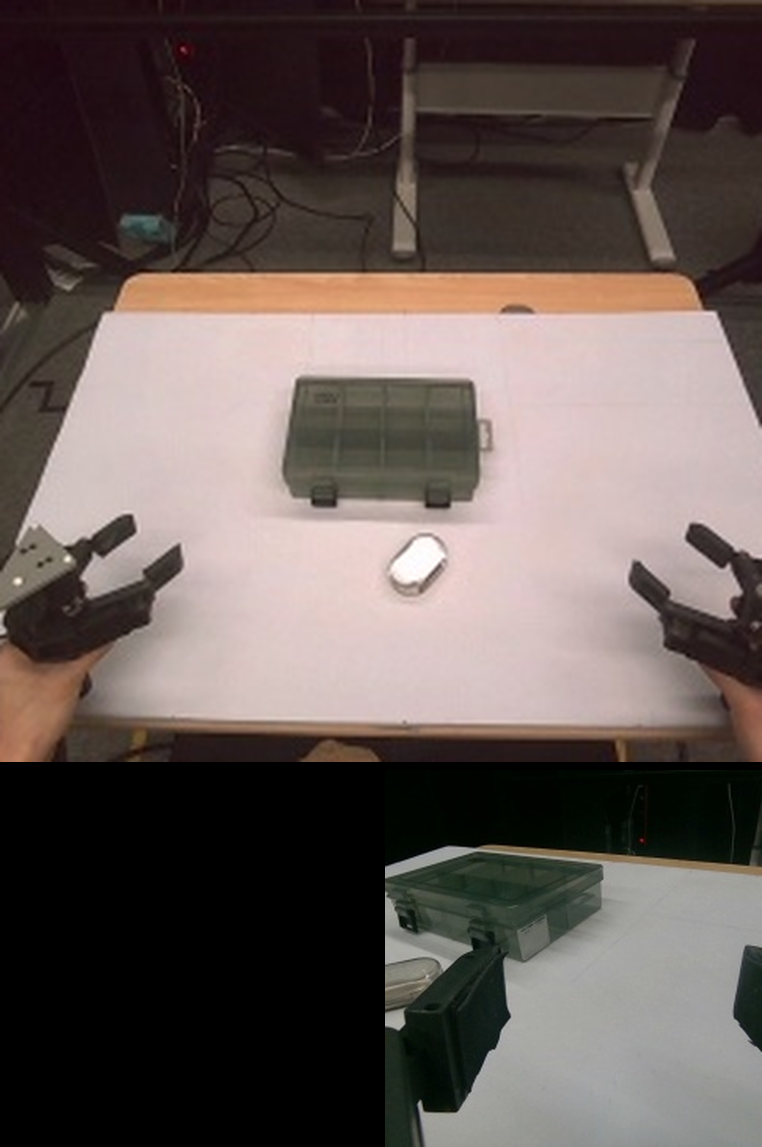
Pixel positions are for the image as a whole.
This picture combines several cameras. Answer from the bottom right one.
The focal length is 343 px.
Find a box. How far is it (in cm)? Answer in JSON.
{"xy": [498, 899], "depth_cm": 27.6}
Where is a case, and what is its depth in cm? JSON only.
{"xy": [394, 984], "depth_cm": 24.5}
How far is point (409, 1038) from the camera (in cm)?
6.7
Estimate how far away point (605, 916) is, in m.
0.352
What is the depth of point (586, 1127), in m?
0.158
